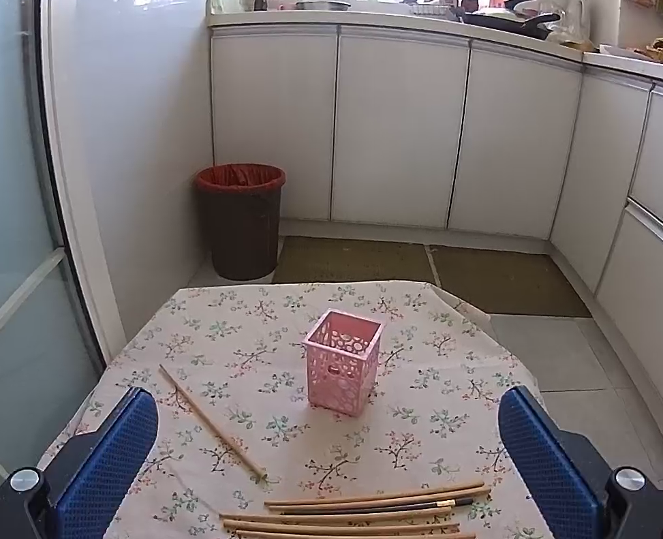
> What depth does the camera see the single wooden chopstick at (209,422) at? No need to be exact. Reply in plain English.
Relative to the camera, the single wooden chopstick at (209,422) sits at a depth of 473 mm.
> I'm checking: pixel (606,446) further than 1800 mm from the camera?
no
> Estimate the true distance between the table at (208,321) and the pink holder at (345,362). No need to be exact. Reply in plain English.
The vector from the table at (208,321) to the pink holder at (345,362) has a length of 287 mm.
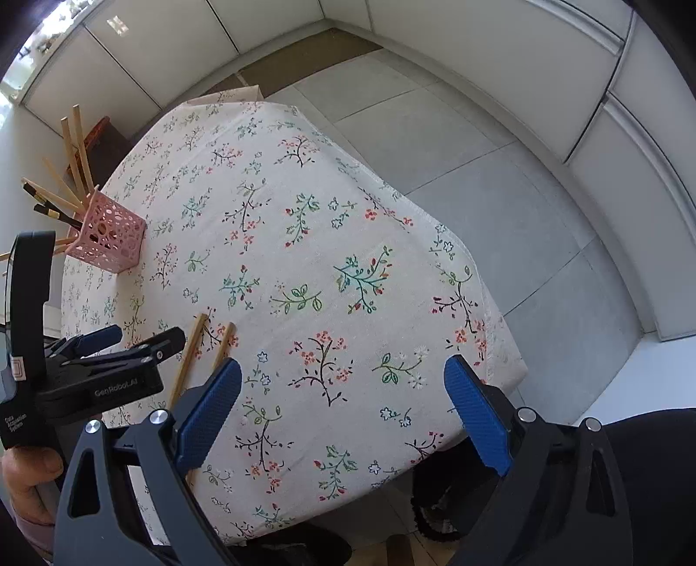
> What depth does the camera see the grey tiled floor at (500,173) at? No need to be exact. Reply in plain English.
Relative to the camera, the grey tiled floor at (500,173) sits at a depth of 479 mm.
> I'm checking: pixel (425,111) further than 1000 mm from the camera?
no
> Estimate the true distance between pixel (368,514) and pixel (143,298). No need to be exact. Reply in plain English.
The vector from pixel (368,514) to pixel (143,298) has a length of 525 mm.
